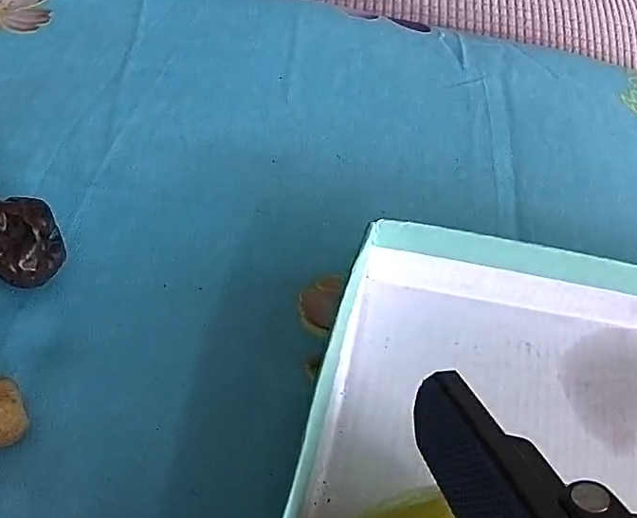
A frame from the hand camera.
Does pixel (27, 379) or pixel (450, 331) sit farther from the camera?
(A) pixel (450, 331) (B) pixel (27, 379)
(A) pixel (450, 331)
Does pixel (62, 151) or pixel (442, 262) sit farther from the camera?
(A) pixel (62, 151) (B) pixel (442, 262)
(A) pixel (62, 151)
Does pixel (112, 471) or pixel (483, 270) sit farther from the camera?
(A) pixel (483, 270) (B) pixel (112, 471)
(A) pixel (483, 270)
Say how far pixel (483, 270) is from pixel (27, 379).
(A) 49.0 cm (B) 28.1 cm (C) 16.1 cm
(C) 16.1 cm
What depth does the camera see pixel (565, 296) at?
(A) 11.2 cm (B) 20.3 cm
(B) 20.3 cm
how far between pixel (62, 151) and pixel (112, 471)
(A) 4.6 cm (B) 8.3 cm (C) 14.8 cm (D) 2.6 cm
(C) 14.8 cm
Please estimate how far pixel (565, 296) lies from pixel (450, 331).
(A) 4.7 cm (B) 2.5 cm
(A) 4.7 cm
